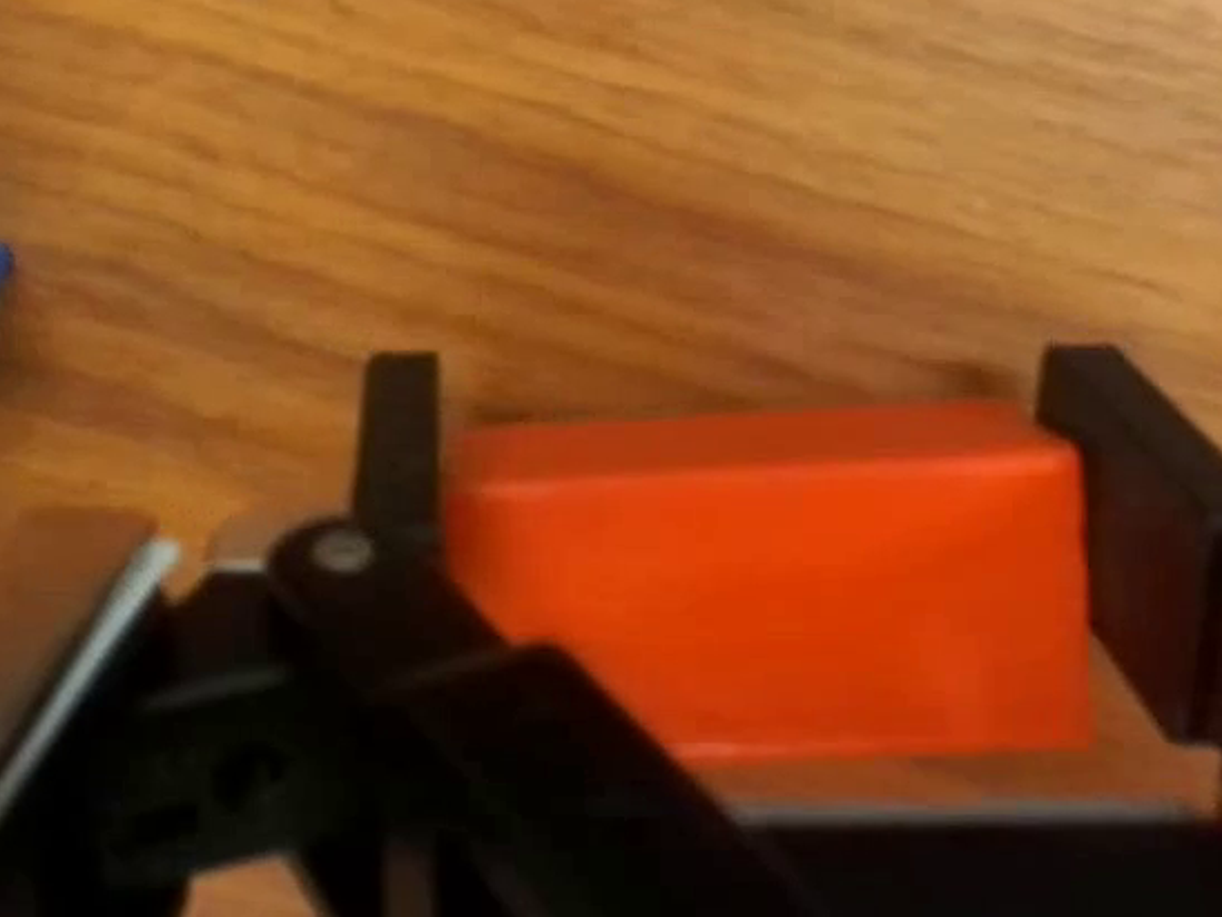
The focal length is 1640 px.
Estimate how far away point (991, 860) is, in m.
0.09
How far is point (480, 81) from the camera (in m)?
0.20
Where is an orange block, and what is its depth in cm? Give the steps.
Position in the image: (803, 570)
Edge pixels: (757, 415), (776, 756)
Size in the image = sqrt((776 - 757)^2 + (756 - 415)^2) = 342 px
Real size ≈ 3.3 cm
Depth = focal length * real size / size in the image = 1640 * 3.3 / 342 = 15.8 cm
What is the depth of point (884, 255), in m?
0.19
